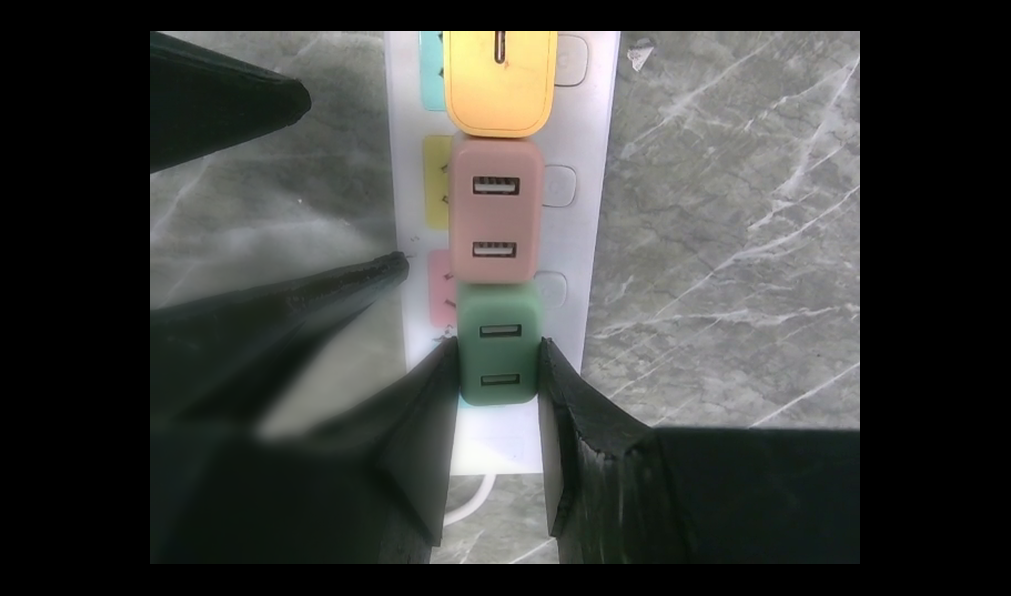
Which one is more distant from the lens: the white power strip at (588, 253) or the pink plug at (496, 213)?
white power strip
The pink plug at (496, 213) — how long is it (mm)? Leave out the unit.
40
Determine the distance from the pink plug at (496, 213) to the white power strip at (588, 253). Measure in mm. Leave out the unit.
65
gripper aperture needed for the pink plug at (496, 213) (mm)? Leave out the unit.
25
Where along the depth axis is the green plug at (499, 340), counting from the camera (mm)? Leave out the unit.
132
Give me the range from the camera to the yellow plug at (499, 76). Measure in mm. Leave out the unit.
108
